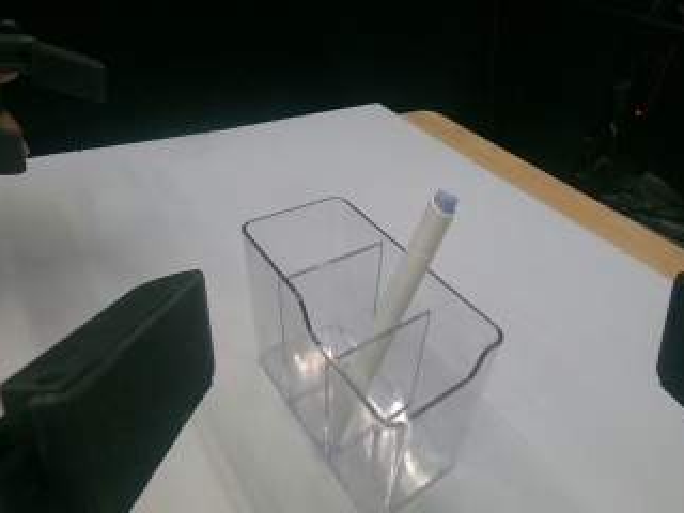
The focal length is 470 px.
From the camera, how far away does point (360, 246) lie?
26.1 cm

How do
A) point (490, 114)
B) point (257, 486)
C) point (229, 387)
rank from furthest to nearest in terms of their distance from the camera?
point (490, 114) > point (229, 387) > point (257, 486)

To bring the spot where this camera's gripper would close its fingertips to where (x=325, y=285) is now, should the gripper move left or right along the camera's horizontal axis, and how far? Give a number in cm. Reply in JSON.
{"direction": "left", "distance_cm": 2.6}

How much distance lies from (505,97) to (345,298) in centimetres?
160.7

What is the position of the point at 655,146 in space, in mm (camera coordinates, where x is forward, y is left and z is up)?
(1896, -1360, 479)

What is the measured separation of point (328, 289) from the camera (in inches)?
9.84

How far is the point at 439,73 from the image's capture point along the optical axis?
1.276m

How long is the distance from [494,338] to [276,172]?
0.360 m

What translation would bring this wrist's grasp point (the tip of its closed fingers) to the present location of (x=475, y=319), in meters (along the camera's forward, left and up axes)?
(0.087, -0.040, -0.021)

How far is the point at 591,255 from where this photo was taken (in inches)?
16.09

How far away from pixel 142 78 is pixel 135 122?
0.061 meters

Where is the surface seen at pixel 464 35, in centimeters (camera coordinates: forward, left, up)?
(131.7, -35.8, 64.3)

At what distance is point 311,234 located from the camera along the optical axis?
26.5cm

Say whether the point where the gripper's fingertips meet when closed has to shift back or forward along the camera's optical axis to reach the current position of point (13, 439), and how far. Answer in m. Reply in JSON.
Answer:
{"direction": "back", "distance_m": 0.055}

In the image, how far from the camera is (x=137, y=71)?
0.643 meters

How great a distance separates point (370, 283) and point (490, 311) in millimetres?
135

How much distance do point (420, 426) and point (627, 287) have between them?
11.49 inches

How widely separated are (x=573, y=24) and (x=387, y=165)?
4.385 ft

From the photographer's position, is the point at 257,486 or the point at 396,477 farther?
the point at 257,486

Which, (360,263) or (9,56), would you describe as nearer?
(360,263)

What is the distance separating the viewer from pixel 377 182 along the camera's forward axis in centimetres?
49.4

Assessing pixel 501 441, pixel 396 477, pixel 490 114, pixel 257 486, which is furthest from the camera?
pixel 490 114

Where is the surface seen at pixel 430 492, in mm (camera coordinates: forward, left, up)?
(237, -46, -123)

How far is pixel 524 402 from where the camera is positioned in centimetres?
28.2

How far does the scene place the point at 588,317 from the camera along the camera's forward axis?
346 millimetres

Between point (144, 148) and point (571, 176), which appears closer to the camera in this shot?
point (144, 148)

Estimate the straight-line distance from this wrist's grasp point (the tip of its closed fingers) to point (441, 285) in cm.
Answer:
10.5
